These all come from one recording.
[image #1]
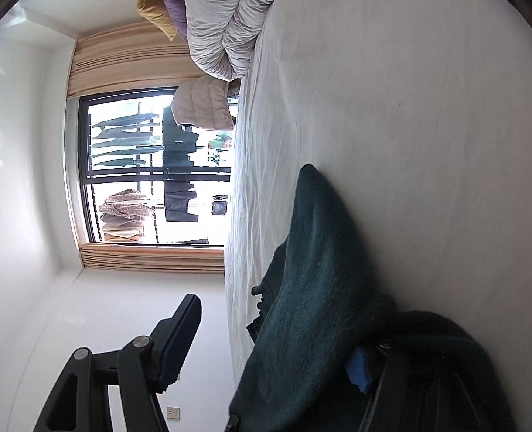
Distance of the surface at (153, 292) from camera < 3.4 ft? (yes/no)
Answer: no
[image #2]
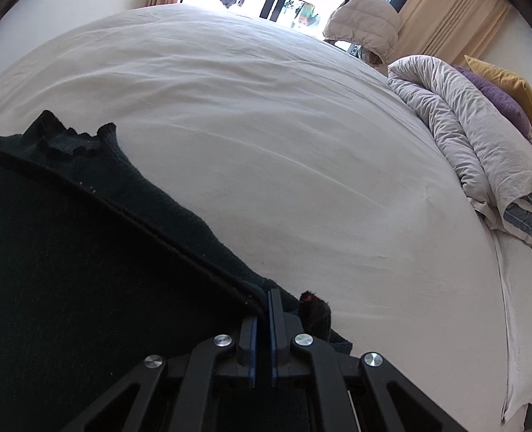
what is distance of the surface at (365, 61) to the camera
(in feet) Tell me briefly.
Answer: Looks like 4.7 ft.
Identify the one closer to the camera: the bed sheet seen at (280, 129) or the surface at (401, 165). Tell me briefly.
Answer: The bed sheet seen at (280, 129) is nearer the lens.
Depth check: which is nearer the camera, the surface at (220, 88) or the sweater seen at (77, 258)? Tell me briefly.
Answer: The sweater seen at (77, 258), by the look of it.
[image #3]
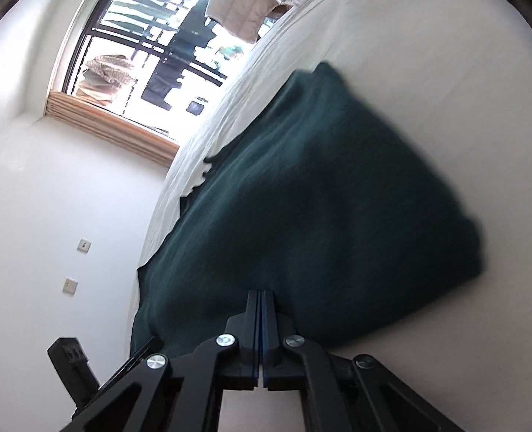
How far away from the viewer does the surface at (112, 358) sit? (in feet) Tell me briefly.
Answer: I'd say 2.9 ft.
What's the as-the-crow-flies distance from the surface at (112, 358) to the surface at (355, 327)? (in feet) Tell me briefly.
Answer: It's about 4.8 ft.
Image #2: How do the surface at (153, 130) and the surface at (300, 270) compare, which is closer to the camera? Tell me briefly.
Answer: The surface at (300, 270) is closer.
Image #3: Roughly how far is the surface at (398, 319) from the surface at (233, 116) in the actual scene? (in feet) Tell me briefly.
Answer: 1.5 ft or so.
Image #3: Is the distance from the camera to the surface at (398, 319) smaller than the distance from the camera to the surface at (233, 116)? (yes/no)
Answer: yes
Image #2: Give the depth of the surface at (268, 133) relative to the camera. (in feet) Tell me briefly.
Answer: It's 0.8 ft away.
